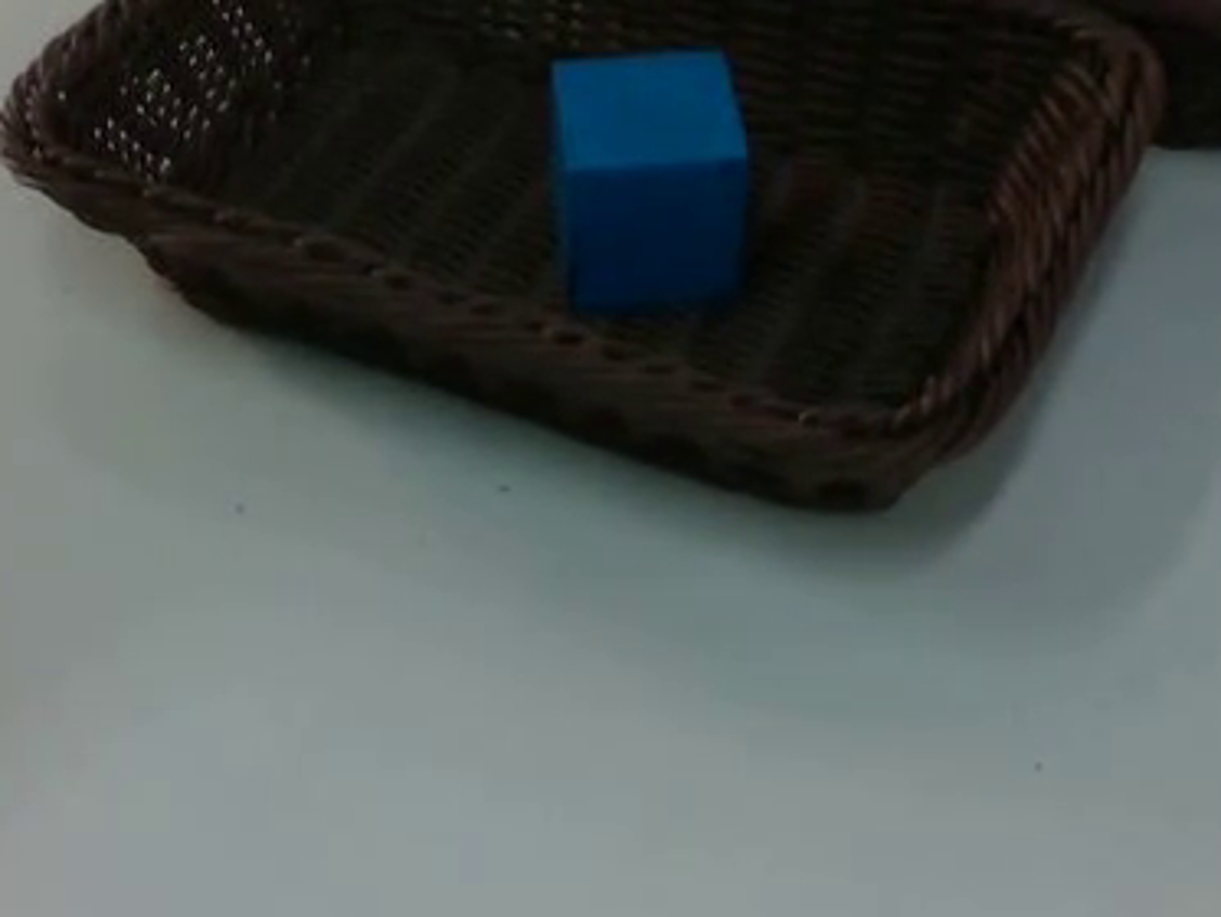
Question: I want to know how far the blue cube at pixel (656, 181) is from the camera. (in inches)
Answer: 21.1

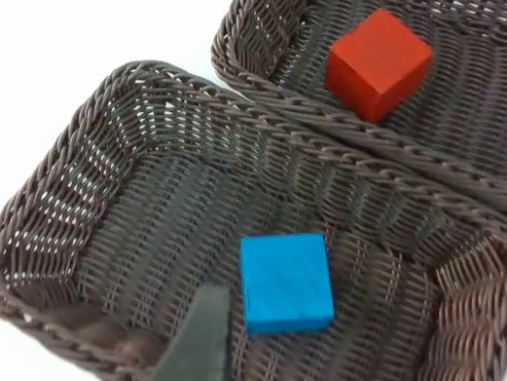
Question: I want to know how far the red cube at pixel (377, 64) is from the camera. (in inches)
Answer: 15.3

